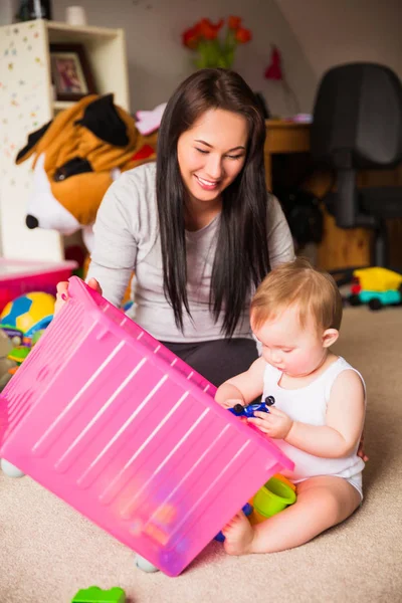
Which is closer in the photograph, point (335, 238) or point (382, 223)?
point (382, 223)

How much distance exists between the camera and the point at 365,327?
7.34ft

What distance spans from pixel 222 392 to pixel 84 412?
14.0 inches

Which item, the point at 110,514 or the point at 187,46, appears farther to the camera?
the point at 187,46

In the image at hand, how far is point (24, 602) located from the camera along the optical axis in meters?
0.83

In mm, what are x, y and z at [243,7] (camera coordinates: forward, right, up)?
(3211, 206, 1416)

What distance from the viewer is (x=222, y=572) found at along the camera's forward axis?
89cm

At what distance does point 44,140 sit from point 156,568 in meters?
1.46

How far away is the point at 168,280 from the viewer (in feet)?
4.18

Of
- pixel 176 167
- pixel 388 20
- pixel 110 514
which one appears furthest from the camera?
pixel 388 20

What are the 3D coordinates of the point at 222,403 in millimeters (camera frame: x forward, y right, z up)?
(1073, 35, -164)

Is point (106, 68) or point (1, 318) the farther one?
point (106, 68)

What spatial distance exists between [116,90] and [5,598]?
1966 millimetres

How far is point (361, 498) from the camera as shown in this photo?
1.04 meters

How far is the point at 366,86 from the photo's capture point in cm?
253

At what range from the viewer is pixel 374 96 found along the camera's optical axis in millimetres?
2518

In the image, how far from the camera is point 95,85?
248 cm

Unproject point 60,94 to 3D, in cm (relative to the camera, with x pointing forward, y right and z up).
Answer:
(231, -49, 72)

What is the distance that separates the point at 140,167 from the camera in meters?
1.35

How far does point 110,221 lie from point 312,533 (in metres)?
0.69

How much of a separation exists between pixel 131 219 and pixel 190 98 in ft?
0.87

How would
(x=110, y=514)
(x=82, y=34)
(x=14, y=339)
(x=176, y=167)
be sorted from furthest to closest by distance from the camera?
(x=82, y=34) > (x=14, y=339) > (x=176, y=167) > (x=110, y=514)

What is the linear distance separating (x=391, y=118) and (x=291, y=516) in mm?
1933
